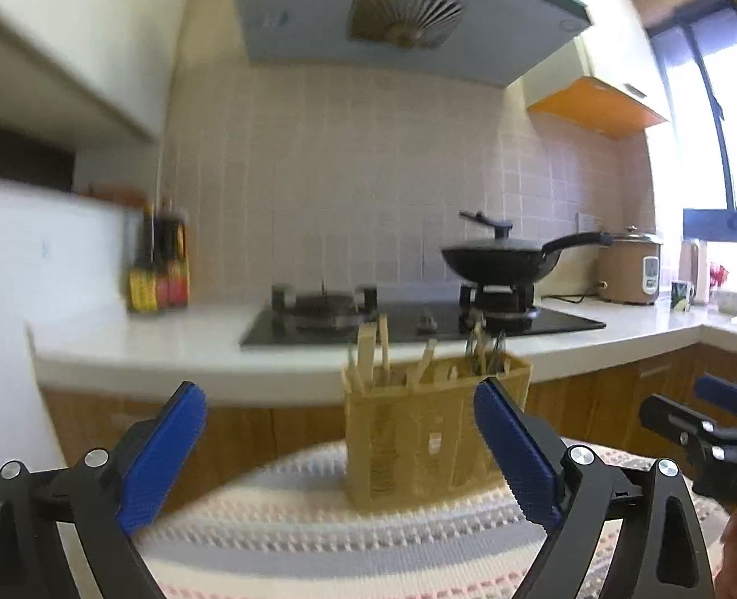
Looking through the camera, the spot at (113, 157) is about 787 mm away.
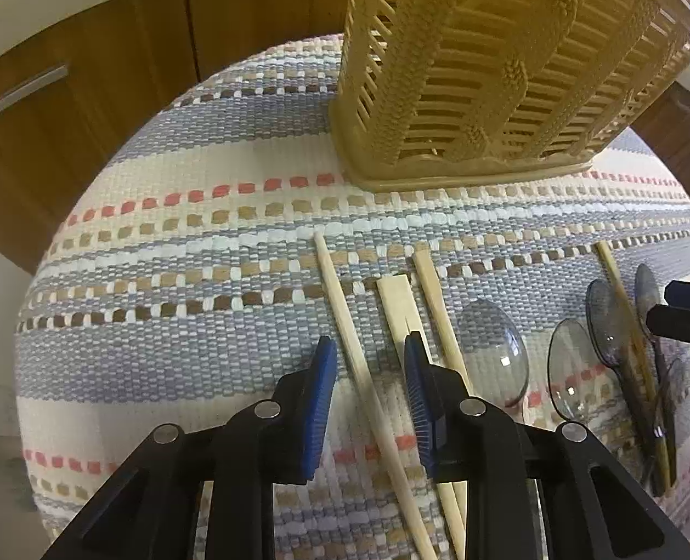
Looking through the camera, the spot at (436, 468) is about 65 mm away.
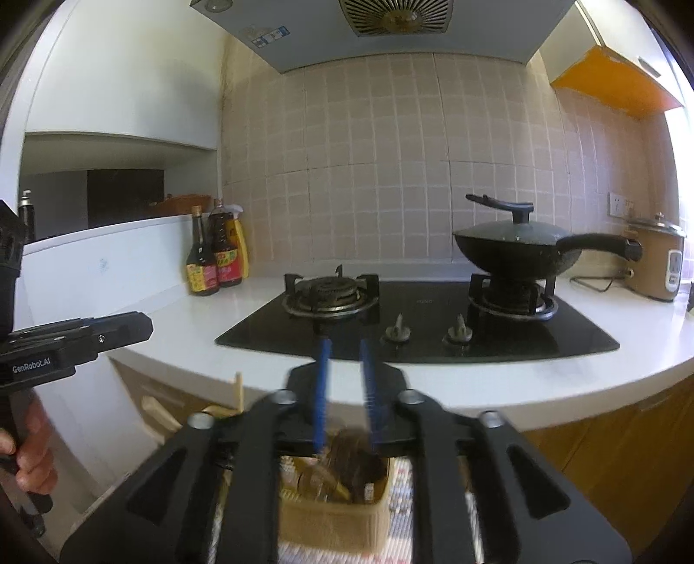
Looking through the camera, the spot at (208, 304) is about 636 mm away.
